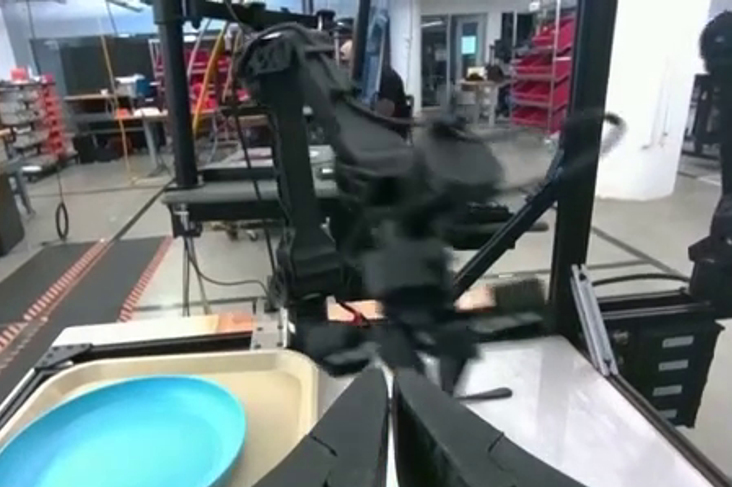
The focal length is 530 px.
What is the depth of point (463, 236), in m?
1.06
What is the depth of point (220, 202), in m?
1.13
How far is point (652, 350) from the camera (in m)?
0.78
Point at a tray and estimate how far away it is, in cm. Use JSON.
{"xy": [268, 377], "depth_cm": 69.5}
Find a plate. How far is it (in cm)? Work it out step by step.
Position in the image: (142, 440)
Edges: (2, 448), (244, 432)
Span in the image = √((244 - 2)² + (448 - 432)²) = 243 px
True span ≈ 25.2 cm
Distance from the camera = focal length × true span / span in the image = 530 × 25.2 / 243 = 55.0 cm
